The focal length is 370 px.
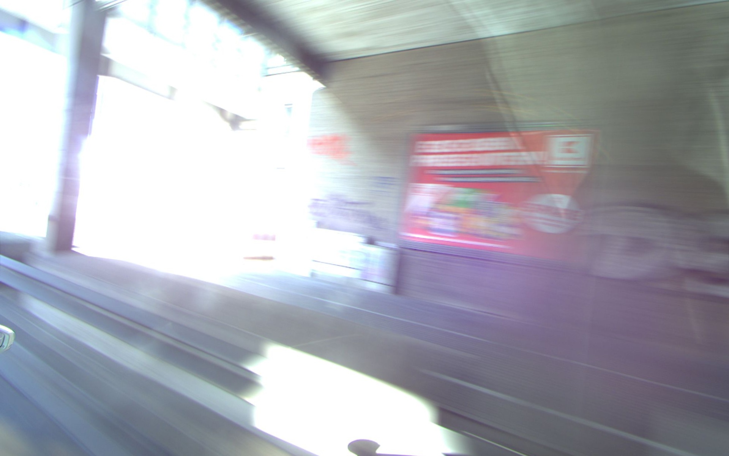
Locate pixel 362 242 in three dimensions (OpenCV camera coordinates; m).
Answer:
(-0.09, 0.10, 9.39)

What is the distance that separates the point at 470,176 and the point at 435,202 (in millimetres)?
961

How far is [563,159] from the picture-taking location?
6.38 feet

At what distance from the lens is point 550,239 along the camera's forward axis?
1961 mm

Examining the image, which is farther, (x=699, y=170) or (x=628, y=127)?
(x=699, y=170)

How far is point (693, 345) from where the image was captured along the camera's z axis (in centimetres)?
631

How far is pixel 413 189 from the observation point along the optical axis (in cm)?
907

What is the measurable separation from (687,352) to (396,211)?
241 inches

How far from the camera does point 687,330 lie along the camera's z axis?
636 centimetres

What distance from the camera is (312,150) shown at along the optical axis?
10932 millimetres

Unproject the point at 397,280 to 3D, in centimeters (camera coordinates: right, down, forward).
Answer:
(77, 98, 913)

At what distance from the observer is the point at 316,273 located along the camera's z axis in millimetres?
9972

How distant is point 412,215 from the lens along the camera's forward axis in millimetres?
9057

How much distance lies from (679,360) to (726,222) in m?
2.37

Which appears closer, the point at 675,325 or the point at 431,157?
the point at 675,325

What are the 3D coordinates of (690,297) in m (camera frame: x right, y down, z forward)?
(5.54, 0.97, 6.38)

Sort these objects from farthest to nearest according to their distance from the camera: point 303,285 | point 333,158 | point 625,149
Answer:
point 333,158, point 303,285, point 625,149

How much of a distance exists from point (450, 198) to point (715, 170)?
15.1 feet

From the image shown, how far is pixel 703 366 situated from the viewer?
5.63 m

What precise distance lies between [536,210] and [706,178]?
269 centimetres

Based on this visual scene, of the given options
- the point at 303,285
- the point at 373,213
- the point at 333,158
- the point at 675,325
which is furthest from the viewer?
the point at 333,158

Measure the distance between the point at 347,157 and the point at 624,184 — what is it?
8849 mm

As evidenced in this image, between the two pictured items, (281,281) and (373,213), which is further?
(373,213)
